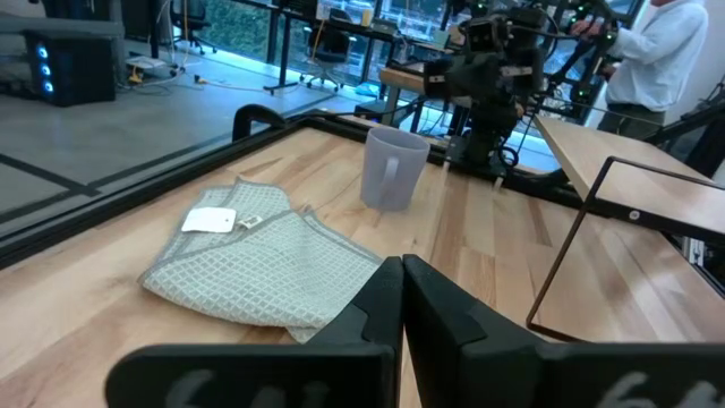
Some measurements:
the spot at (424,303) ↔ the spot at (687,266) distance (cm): 70.9
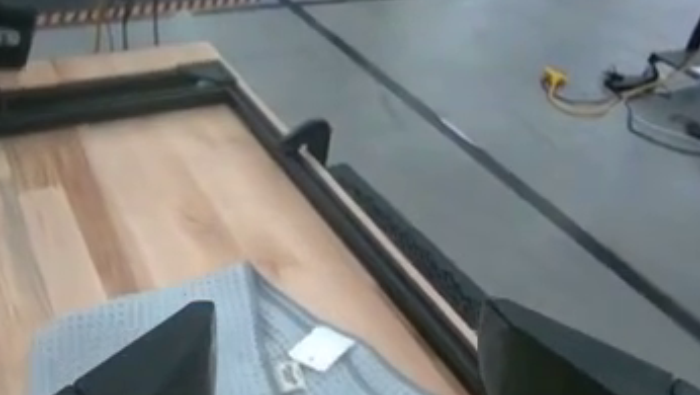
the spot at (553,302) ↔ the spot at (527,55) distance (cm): 181.8
